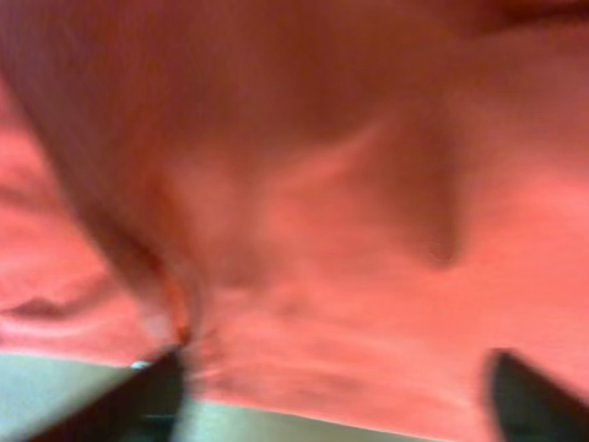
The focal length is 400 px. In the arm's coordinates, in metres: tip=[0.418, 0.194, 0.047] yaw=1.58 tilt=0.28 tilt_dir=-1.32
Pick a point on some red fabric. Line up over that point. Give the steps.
Red fabric: pixel (441, 178)
Going straight down, the gripper lands at: (378, 249)
Offset right in the picture ≈ 0.017 m
Offset up in the picture ≈ 0.029 m
Picture right, in the arm's axes = (cos(yaw), sin(yaw)) = (cos(1.58), sin(1.58)) = (-0.009, 1.000)
Picture up, in the arm's axes = (-sin(yaw), cos(yaw)) = (-1.000, -0.009)
Move = offset right × picture right + offset up × picture up = 0.017 × (-0.009, 1.000) + 0.029 × (-1.000, -0.009) = (-0.029, 0.017) m
Goal = tip + move = (0.418, 0.194) + (-0.029, 0.017) = (0.389, 0.211) m
Length of the move = √((-0.029)² + 0.017²) = 0.034 m
Lined up to begin with (within 0.02 m)? 0.034 ≥ 0.02, so no
